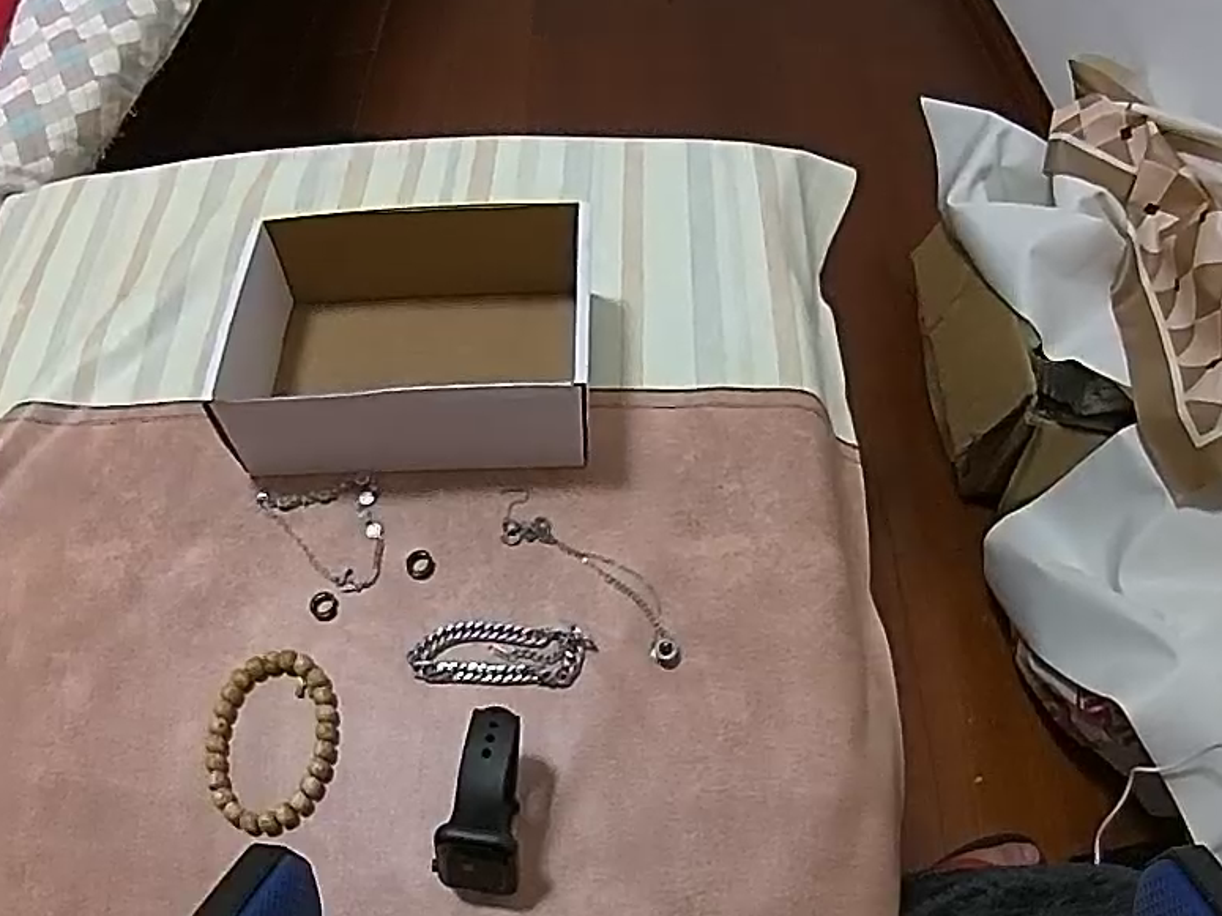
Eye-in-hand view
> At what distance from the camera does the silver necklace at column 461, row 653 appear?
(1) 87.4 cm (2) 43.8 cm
2
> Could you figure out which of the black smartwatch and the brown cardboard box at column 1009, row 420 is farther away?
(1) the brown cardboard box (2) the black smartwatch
1
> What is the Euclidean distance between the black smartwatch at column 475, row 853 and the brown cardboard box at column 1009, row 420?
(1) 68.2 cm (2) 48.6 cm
1
